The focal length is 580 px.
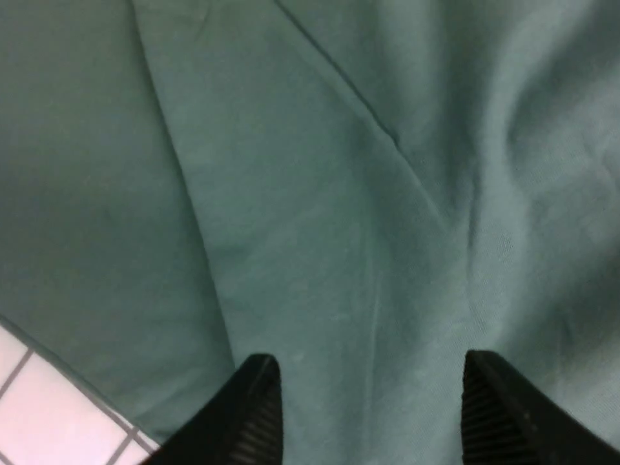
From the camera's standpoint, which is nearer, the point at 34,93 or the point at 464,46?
the point at 464,46

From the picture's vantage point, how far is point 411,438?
0.19 metres

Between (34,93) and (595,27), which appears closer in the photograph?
(595,27)

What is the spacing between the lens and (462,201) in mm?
193

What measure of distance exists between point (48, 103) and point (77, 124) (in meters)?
0.01

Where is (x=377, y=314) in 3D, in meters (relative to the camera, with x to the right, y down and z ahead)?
(0.022, 0.027, 0.192)

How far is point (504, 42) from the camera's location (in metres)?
0.20

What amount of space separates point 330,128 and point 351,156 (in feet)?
0.04

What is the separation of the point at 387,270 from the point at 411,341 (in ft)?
0.08

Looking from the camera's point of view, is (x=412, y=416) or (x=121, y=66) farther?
(x=121, y=66)

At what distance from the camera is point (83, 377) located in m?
0.22

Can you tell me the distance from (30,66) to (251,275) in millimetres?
117

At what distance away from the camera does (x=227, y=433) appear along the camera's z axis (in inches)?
3.34

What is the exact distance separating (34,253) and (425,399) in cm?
15.1

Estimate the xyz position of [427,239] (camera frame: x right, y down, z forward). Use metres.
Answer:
(0.039, 0.002, 0.192)

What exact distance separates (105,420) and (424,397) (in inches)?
4.59

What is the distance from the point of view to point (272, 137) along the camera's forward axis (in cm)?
21.0

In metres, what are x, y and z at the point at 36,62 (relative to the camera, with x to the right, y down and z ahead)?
(-0.102, -0.064, 0.230)

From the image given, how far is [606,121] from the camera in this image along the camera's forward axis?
0.19 metres

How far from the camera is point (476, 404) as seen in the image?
10.3 cm

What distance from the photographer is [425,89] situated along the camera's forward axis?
200 mm
